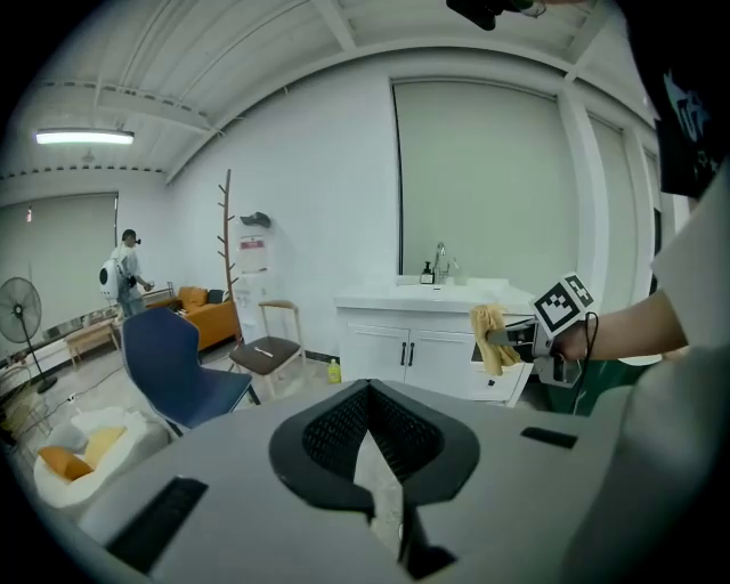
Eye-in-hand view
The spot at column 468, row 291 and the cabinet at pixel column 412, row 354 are 0.444 meters apart.
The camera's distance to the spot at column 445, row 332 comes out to 0.695 meters.
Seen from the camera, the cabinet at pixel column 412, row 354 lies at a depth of 0.760 meters.
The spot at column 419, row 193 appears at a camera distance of 1.157 meters.
